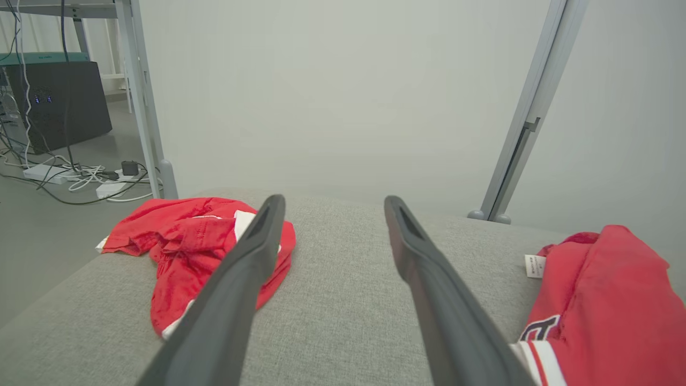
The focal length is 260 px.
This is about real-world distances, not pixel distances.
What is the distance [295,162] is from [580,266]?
0.646 m

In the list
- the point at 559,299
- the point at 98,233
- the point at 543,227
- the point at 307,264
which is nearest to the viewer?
the point at 559,299

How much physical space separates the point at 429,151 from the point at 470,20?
0.298 metres

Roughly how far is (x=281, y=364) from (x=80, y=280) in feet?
0.777

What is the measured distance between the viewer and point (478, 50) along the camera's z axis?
564 millimetres

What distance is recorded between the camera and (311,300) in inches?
9.83

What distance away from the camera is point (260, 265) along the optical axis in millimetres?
79

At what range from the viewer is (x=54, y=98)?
4.323 feet

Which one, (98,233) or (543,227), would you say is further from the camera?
(98,233)

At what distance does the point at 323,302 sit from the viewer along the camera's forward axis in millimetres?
248

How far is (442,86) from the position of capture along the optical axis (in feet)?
1.991

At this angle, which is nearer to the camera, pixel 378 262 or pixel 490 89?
pixel 378 262

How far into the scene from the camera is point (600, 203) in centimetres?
64.4

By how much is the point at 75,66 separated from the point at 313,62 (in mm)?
1619

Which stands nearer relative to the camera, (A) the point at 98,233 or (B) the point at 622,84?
(B) the point at 622,84

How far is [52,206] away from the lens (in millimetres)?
1012

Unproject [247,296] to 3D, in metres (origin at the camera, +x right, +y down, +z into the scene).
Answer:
(-0.026, 0.030, 0.071)

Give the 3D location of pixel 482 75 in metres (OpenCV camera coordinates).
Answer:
(0.314, -0.252, 0.583)

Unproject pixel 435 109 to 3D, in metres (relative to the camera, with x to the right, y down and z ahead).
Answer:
(0.222, -0.188, 0.630)

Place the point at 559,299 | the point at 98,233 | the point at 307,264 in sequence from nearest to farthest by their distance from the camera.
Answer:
the point at 559,299 < the point at 307,264 < the point at 98,233

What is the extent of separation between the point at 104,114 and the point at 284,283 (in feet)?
6.949

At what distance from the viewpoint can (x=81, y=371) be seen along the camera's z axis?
0.178 m

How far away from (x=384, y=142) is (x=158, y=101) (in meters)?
0.670
